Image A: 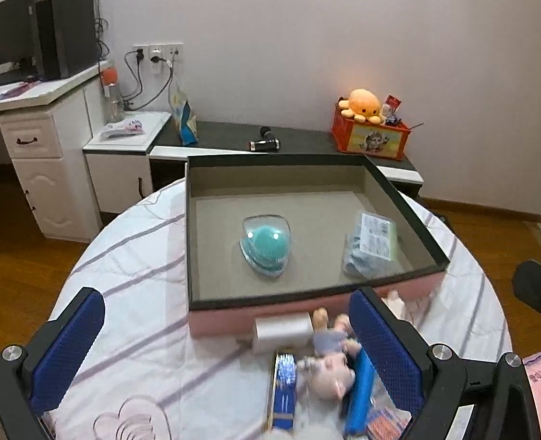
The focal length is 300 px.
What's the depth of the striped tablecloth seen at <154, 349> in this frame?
In this image, the depth of the striped tablecloth seen at <154, 349> is roughly 23.4cm.
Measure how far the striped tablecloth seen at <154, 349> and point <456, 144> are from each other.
Between the striped tablecloth seen at <154, 349> and point <456, 144>, the distance is 180.9cm.
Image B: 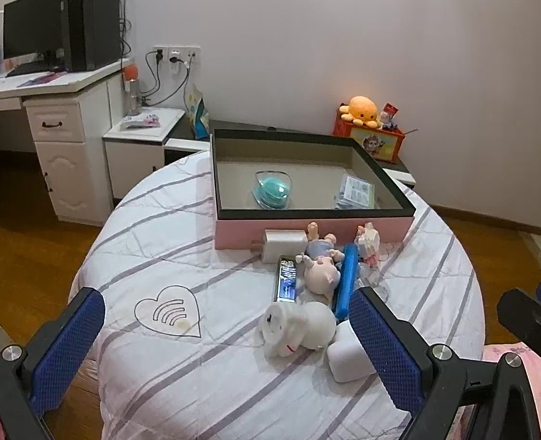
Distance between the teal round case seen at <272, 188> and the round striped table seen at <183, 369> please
The teal round case seen at <272, 188> and the round striped table seen at <183, 369> sit about 26.7cm from each other.
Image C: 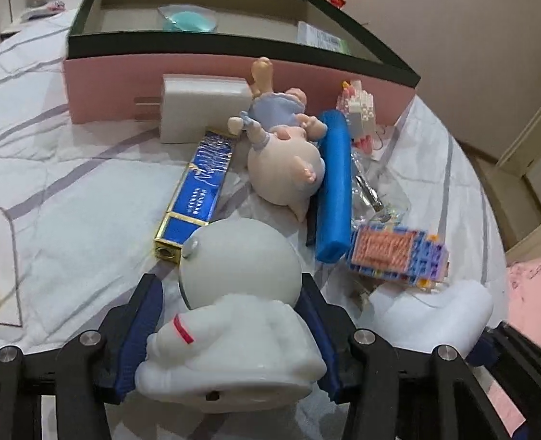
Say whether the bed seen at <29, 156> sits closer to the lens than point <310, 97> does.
yes
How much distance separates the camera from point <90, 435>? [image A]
The photo places point <90, 435> at a depth of 15.7cm.
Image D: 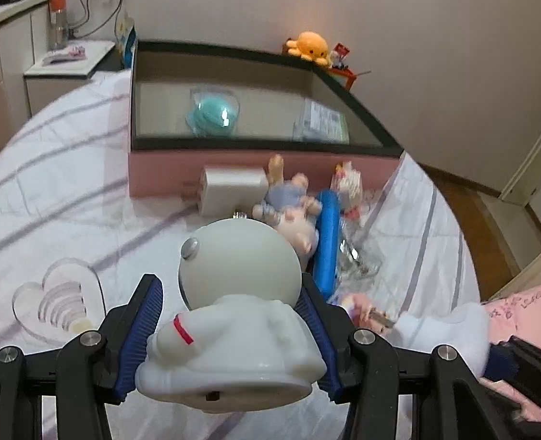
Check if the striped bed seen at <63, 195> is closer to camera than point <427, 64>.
yes
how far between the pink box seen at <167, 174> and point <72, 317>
Straight-line distance, the pink box seen at <167, 174> to point <72, 317>: 12.5cm.
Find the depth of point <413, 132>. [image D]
From the lens, point <413, 132> is about 176.7cm away.
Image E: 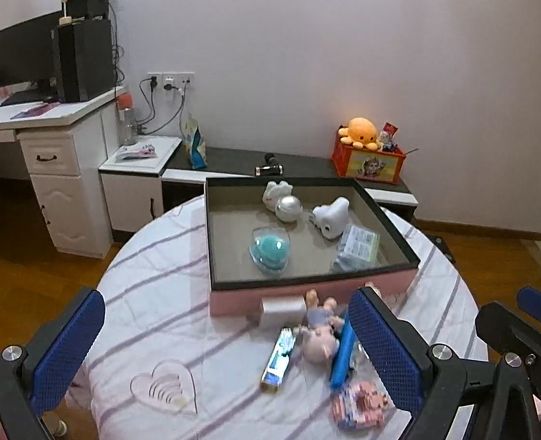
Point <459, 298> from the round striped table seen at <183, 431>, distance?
A straight line from point <459, 298> to the round striped table seen at <183, 431> would be 41.9cm long.
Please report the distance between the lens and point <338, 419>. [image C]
Point <338, 419> has a depth from the camera of 10.6cm.
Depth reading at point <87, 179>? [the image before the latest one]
Point <87, 179> lies at roughly 21.1cm from the camera.
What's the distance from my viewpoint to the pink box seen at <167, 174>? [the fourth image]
The camera sees the pink box seen at <167, 174> at a depth of 21.4cm.
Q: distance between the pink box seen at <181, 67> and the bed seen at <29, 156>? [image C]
distance from the pink box seen at <181, 67> to the bed seen at <29, 156> is roughly 10.0cm
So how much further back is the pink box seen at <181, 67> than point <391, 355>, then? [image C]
The range offset of the pink box seen at <181, 67> beyond point <391, 355> is 7.2cm.
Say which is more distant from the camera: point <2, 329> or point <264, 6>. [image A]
Measured from the camera, the farther of point <2, 329> and point <264, 6> is point <264, 6>.
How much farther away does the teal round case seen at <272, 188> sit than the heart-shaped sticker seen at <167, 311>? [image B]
The teal round case seen at <272, 188> sits deeper in the scene than the heart-shaped sticker seen at <167, 311>, by 14.5cm.
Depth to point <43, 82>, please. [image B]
Point <43, 82> lies at roughly 84.7cm from the camera.
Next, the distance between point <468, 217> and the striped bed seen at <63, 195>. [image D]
Point <468, 217> and the striped bed seen at <63, 195> sit about 246.8cm from each other.
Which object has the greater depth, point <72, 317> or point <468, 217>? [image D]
Of point <72, 317> and point <468, 217>, the one sitting further away is point <468, 217>.
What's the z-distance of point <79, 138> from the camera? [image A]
Measured from the camera, point <79, 138> is 97.8cm away.
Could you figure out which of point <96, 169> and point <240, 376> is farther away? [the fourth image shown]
Of point <96, 169> and point <240, 376>, the more distant from the viewpoint is point <96, 169>.
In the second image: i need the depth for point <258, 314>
Looking through the camera, point <258, 314> is about 29.2cm away.
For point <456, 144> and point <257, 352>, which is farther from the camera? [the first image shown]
Looking at point <456, 144> and point <257, 352>, the one further back is point <456, 144>.
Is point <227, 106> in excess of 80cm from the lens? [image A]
yes
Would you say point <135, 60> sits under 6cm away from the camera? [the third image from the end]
no
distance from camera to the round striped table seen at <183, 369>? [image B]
The round striped table seen at <183, 369> appears at a camera distance of 23.0cm.
